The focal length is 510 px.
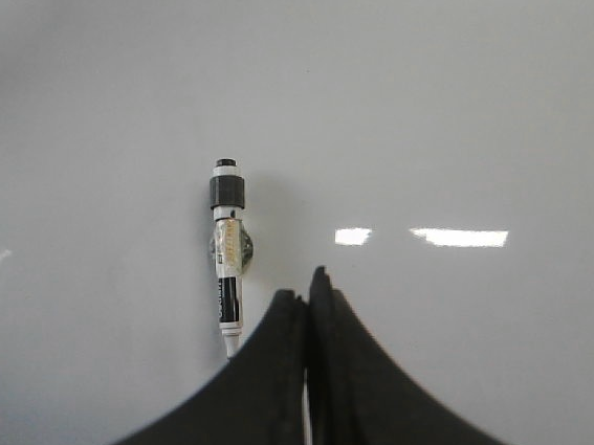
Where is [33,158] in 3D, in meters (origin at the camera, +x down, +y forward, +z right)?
(-0.048, 0.390, -0.196)

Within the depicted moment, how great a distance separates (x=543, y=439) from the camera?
1.107 feet

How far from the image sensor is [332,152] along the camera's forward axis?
382 mm

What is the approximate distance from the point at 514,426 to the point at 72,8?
451 millimetres

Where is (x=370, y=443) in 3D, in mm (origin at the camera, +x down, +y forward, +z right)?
(27, 65, 9)

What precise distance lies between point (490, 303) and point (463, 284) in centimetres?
2.2

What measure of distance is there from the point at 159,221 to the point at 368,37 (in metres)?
0.214

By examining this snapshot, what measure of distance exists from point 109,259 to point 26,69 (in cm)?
16.8

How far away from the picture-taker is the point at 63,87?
402 millimetres

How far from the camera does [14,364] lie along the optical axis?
35.6 centimetres

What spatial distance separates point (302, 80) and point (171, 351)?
0.220 m

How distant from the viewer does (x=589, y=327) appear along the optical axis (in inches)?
13.69

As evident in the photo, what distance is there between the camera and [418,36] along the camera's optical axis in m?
0.400

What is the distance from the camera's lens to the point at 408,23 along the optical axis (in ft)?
1.320

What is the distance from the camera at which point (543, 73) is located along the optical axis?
0.389 m

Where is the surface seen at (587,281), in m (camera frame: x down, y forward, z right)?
(0.040, 0.354, 0.201)

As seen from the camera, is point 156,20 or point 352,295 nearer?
point 352,295

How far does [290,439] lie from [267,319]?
4.4 cm

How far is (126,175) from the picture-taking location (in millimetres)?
385

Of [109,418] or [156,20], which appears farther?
[156,20]
